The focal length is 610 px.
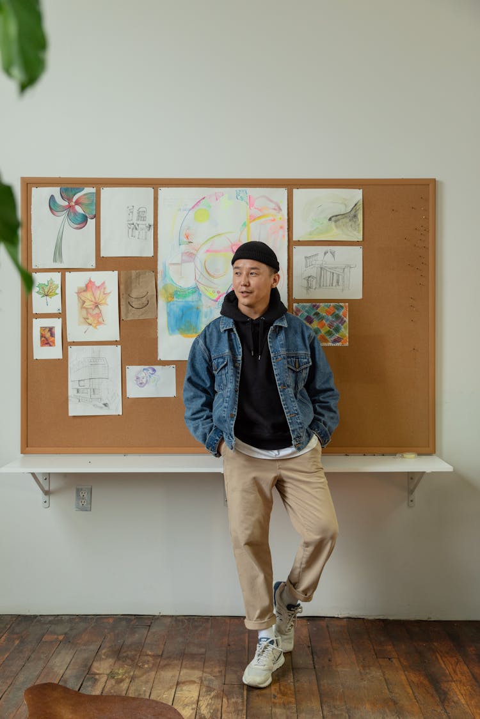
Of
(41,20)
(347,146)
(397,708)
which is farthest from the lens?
(347,146)

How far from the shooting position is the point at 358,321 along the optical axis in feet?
9.27

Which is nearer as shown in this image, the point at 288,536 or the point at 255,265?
the point at 255,265

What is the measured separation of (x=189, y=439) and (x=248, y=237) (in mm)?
969

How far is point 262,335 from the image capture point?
250 cm

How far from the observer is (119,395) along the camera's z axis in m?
2.84

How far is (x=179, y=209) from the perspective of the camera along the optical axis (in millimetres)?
2809

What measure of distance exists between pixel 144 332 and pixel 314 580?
1.31 m

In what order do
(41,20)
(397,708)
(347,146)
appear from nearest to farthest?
(41,20), (397,708), (347,146)

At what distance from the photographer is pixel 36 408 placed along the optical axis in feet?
9.38

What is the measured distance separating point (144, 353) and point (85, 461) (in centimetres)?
56

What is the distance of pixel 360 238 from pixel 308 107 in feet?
2.13

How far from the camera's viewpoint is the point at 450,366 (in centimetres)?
286

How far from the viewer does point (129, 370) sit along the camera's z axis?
9.32 feet

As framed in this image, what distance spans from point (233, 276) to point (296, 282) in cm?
42

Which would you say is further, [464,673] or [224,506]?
[224,506]

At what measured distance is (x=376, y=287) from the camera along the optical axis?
9.25 ft

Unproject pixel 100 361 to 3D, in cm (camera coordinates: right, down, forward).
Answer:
(-65, 1, 285)

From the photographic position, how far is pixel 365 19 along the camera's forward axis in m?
2.79

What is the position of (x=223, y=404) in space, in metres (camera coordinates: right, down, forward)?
(-0.07, 0.18, 2.46)

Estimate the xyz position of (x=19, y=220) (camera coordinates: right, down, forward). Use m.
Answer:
(-0.21, -0.13, 0.58)

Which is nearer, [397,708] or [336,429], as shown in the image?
[397,708]

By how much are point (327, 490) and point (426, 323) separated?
929mm
